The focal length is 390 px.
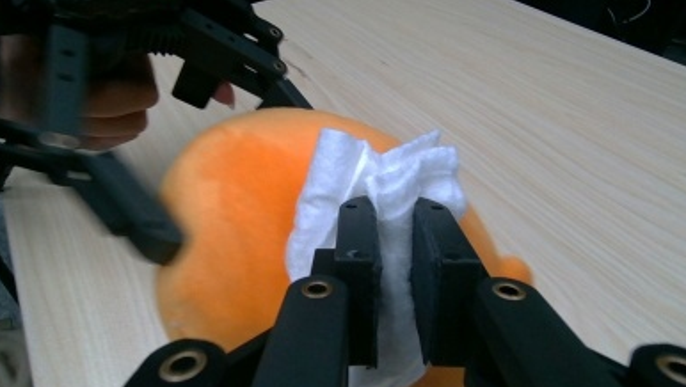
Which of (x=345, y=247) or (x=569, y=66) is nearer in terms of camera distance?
(x=345, y=247)

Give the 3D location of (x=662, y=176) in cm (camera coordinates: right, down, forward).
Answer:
(24.2, -1.3, 28.5)

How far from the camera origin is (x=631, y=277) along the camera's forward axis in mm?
226

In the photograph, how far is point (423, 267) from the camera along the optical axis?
0.082m

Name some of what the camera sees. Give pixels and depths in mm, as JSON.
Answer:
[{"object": "crumpled white wipe", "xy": [375, 174], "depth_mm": 112}, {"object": "plush toy", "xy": [233, 219], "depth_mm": 118}]

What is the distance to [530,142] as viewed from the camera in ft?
1.030

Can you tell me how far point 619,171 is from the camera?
0.290m

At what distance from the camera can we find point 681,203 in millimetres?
267

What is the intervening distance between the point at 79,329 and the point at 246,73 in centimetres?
16.5

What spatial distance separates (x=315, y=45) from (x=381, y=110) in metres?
0.142

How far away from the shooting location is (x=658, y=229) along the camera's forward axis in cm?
25.1

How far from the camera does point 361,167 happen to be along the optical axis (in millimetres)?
114

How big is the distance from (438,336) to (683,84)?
0.459 m

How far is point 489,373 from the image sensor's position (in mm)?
63

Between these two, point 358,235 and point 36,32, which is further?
point 36,32

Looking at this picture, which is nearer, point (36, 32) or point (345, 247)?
point (345, 247)

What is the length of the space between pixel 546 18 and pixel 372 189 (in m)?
0.500

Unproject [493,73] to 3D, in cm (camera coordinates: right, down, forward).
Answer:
(15.2, -12.1, 38.8)
